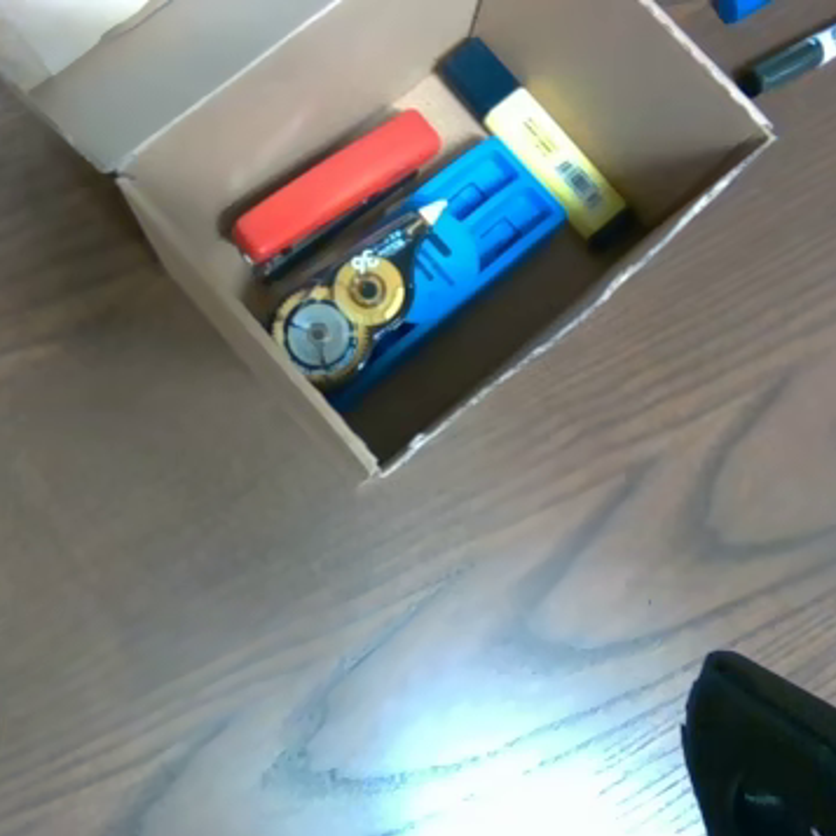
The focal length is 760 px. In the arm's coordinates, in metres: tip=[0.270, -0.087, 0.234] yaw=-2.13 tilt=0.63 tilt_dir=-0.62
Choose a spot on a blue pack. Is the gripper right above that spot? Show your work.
Blue pack: pixel (504, 214)
Where the gripper would land: (304, 594)
Gap right in the picture ≈ 0.086 m
Gap up in the picture ≈ 0.167 m
Picture right, in the arm's axes = (cos(yaw), sin(yaw)) = (cos(-2.13), sin(-2.13)) = (-0.531, -0.848)
Picture up, in the arm's axes = (-sin(yaw), cos(yaw)) = (0.848, -0.531)
Move = gap right × picture right + gap up × picture up = 0.086 × (-0.531, -0.848) + 0.167 × (0.848, -0.531) = (0.096, -0.162) m
Goal = tip + move = (0.270, -0.087) + (0.096, -0.162) = (0.366, -0.249) m
Distance to move = √(0.096² + (-0.162)²) = 0.188 m
Lined up (within 0.02 m)? 0.188 ≥ 0.02, so no
